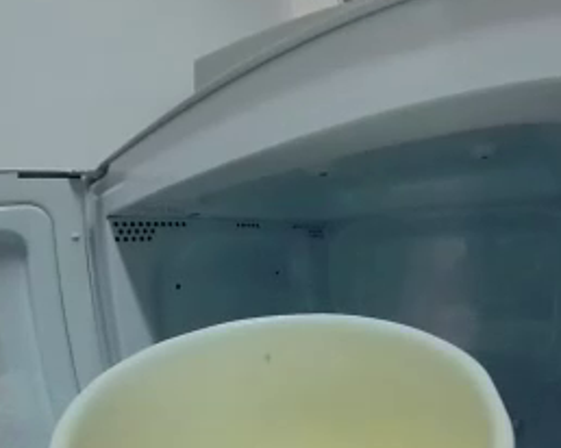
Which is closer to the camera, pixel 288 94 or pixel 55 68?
pixel 288 94

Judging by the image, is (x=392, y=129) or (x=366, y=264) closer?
(x=392, y=129)

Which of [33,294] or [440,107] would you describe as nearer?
[440,107]

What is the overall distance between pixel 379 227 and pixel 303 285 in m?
0.096

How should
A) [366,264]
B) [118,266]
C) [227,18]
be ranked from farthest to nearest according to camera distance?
[227,18], [366,264], [118,266]

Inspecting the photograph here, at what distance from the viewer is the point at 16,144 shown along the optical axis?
0.532m

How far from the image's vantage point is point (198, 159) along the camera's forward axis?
115mm

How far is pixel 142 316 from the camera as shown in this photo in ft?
0.615

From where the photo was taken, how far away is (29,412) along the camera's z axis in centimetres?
13.6

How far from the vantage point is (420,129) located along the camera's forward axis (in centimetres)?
8.1

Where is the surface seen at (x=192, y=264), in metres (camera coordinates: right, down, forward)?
(-0.062, 0.027, 0.226)

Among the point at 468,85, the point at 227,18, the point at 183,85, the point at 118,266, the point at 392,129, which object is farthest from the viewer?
the point at 227,18

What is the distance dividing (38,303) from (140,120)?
67.9 cm

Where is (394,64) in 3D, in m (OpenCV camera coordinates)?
(0.025, -0.036, 0.070)

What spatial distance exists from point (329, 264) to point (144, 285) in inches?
8.36

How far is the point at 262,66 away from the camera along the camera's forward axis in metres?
0.098

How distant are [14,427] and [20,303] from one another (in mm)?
70

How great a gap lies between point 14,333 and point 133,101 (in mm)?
708

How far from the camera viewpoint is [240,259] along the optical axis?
0.266 metres

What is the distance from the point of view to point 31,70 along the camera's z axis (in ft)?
1.853

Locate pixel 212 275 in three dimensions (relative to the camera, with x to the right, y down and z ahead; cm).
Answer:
(-5.1, 3.7, 24.0)

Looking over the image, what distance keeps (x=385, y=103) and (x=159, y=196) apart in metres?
0.109

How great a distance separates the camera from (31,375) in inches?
5.59
